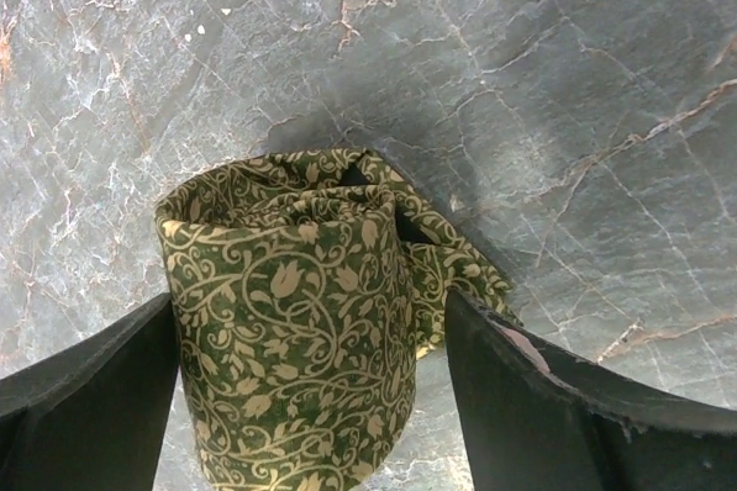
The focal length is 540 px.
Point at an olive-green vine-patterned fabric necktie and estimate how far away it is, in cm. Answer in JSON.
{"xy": [315, 258], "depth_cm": 11.5}
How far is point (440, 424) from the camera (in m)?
0.189
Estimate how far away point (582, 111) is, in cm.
12.6
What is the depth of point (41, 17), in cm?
22.7
